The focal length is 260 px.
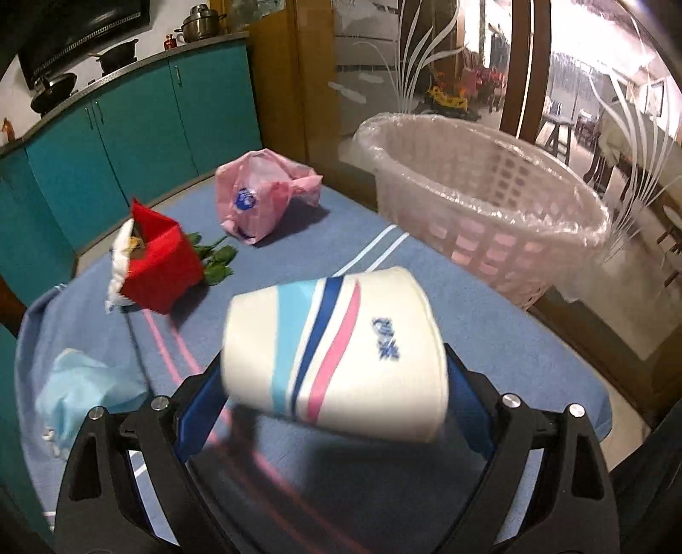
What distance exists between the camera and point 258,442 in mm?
103

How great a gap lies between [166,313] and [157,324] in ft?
0.060

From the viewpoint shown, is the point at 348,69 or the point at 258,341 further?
the point at 348,69

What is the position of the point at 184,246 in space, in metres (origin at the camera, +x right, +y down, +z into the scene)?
(-0.098, -0.020, 0.148)

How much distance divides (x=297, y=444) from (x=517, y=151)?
15.88 inches

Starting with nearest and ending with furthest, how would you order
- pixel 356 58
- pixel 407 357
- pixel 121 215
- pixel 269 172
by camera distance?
pixel 407 357 < pixel 269 172 < pixel 356 58 < pixel 121 215

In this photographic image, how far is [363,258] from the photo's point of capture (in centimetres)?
17.8

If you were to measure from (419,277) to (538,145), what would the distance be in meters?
0.544

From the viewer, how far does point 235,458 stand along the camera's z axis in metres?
0.097

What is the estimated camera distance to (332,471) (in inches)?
3.67

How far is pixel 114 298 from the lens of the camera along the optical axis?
0.146m

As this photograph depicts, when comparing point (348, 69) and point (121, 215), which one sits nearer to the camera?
point (348, 69)

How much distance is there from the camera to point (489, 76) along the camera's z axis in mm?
383

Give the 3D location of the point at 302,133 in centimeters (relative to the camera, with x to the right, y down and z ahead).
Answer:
(-15.9, -64.6, 104.6)

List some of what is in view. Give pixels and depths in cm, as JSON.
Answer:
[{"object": "white paper cup", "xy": [337, 354], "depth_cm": 8.5}, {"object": "red carton", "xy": [160, 273], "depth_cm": 13.2}, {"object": "pink plastic bag", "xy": [256, 200], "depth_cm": 16.8}, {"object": "lined pink basket", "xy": [490, 222], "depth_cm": 13.1}, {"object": "blue cloth", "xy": [426, 490], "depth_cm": 8.3}]

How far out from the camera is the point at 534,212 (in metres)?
0.276

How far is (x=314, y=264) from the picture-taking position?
0.581 ft

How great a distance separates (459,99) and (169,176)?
1.307 metres
